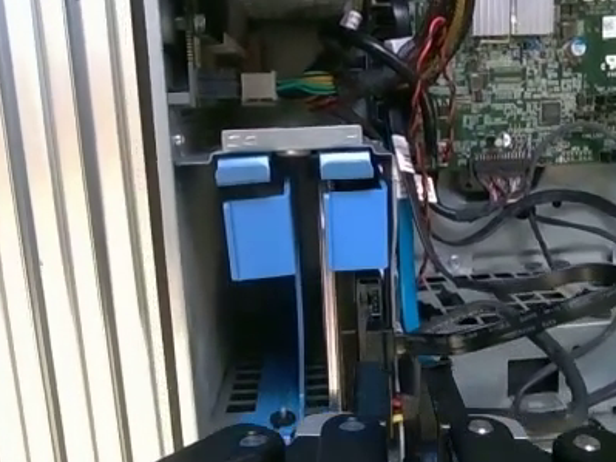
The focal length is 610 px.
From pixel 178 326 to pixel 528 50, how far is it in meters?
0.237

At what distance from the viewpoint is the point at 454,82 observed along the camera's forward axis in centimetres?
31.9

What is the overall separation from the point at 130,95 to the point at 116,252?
3.55 inches

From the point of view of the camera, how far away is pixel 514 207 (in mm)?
330

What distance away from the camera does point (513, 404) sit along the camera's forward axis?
265mm

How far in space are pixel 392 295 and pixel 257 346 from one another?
12.7cm

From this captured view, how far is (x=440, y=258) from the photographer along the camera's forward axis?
348 mm

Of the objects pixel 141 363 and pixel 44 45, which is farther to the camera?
pixel 141 363

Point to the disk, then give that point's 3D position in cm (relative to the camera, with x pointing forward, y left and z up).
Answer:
(349, 331), at (21.1, -1.4, -3.4)

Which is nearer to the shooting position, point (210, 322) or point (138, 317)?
point (210, 322)

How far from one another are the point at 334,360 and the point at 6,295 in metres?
0.233

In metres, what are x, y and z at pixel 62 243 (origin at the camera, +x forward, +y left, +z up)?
(0.358, 0.139, -0.007)

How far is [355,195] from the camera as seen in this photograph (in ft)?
0.639

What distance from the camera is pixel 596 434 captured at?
0.104 m

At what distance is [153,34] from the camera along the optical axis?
17.2 cm

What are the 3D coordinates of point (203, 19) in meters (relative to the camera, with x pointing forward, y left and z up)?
(0.203, 0.035, 0.071)

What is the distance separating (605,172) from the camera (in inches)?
13.49
